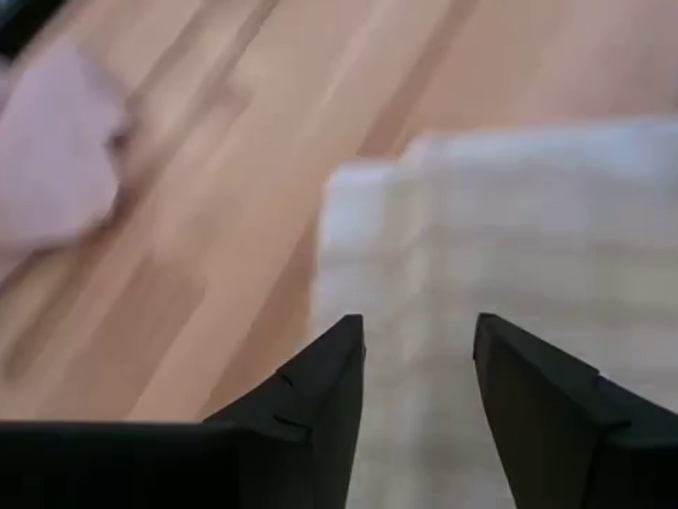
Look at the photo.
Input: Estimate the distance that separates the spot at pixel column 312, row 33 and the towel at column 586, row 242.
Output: Looks like 18.5 cm.
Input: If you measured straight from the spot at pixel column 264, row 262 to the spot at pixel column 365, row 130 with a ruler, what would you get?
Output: That's roughly 7.6 cm.
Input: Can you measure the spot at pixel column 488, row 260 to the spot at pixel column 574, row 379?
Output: I'd say 9.0 cm.
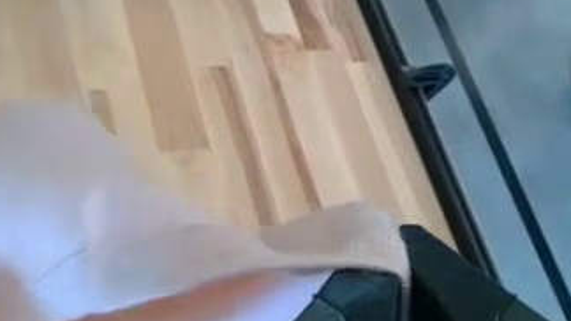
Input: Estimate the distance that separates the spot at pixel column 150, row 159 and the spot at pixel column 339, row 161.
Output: Looks like 17.3 cm.
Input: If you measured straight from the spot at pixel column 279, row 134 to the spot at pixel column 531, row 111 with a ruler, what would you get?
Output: That's roughly 171.1 cm.
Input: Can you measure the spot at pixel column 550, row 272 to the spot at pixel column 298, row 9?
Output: I'd say 139.8 cm.
